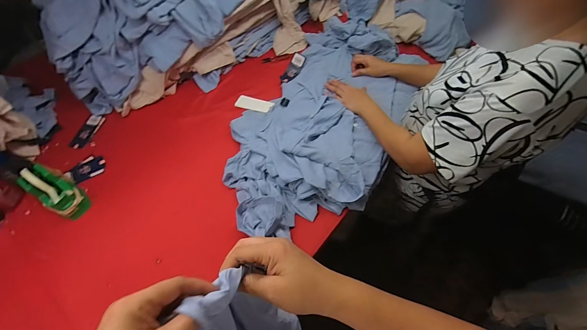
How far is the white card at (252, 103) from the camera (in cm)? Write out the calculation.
Opposite edges: (236, 100), (271, 108)
Real size ~ 11.0 cm
Size in the image = sqrt((271 - 236)**2 + (108 - 100)**2) = 36 px
Focal length ~ 280 px
Distance from the camera = focal length * real size / size in the image = 280 * 11.0 / 36 = 85.6 cm
